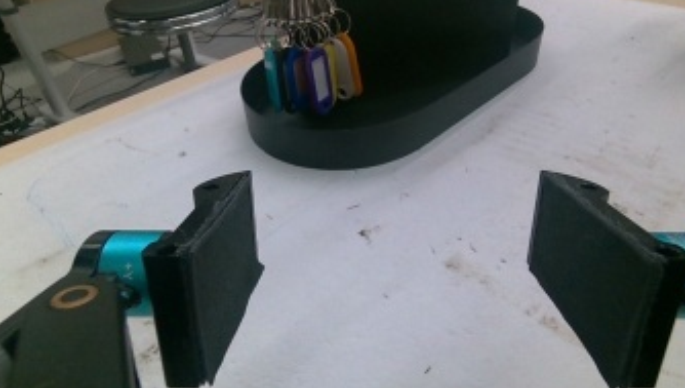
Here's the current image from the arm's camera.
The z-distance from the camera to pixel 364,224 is 25.3 centimetres.
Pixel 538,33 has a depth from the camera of 39.5 centimetres.
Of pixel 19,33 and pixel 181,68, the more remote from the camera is pixel 181,68.
